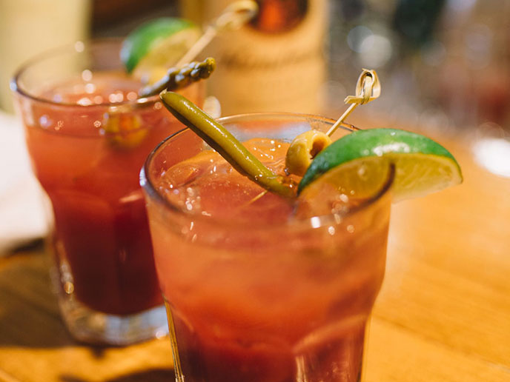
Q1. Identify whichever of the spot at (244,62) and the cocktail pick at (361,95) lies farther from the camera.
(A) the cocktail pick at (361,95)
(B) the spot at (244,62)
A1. B

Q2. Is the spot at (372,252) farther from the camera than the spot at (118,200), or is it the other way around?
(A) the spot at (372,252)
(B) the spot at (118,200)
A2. B

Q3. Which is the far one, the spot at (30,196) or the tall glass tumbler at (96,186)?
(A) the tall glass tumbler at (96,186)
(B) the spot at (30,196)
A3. B

